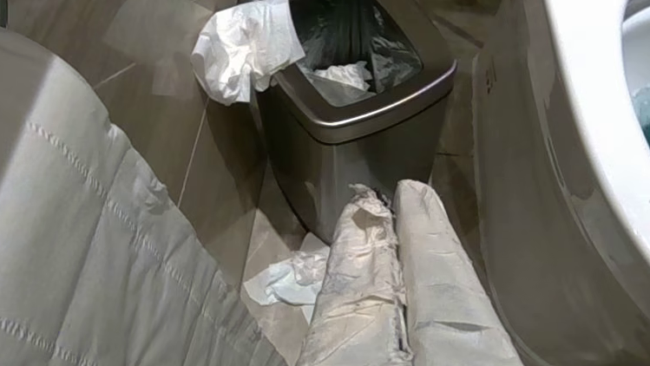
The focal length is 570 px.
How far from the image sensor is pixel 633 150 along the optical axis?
1.241 feet

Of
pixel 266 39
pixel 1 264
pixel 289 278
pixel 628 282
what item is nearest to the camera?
pixel 1 264

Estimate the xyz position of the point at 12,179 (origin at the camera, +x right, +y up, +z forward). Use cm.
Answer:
(-8.4, 0.1, 15.2)

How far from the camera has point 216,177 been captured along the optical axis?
632 millimetres

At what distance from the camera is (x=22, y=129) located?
6.16 inches

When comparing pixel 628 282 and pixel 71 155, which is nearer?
pixel 71 155

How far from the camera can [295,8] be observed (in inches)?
25.21

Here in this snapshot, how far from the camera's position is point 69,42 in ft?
1.103

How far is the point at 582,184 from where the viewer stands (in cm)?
38.6

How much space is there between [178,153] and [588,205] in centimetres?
34.5

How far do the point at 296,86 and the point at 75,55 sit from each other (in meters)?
0.258

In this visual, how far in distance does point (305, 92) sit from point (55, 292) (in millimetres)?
421

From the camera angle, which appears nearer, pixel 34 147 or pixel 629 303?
pixel 34 147

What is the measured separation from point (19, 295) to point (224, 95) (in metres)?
0.428

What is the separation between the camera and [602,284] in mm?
410

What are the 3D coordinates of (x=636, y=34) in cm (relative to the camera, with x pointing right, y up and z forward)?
(28.5, 13.6, 51.8)

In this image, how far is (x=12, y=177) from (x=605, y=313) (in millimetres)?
425

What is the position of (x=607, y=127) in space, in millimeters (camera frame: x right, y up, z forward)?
(195, 38, 388)

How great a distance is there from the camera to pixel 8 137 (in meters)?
0.154

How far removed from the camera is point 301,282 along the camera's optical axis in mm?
759

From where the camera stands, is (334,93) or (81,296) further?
(334,93)

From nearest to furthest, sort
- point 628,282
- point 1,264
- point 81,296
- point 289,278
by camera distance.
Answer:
point 1,264 → point 81,296 → point 628,282 → point 289,278

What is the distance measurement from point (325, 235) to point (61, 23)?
1.568 ft
